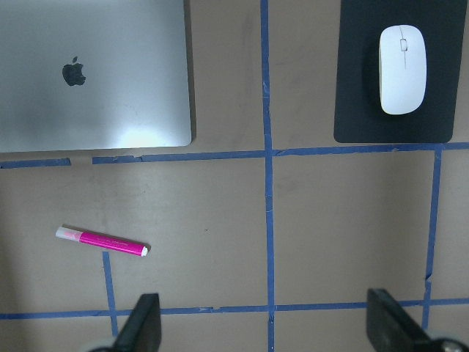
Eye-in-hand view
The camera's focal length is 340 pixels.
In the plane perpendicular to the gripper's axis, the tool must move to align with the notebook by 20.6 cm left and 16.6 cm up.
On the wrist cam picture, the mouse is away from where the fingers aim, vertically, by 16.9 cm up.
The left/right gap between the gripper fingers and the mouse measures 20.1 cm right.
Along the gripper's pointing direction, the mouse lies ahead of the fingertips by 29.0 cm.
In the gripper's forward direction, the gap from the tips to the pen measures 33.4 cm.
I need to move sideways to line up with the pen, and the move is 20.9 cm left.
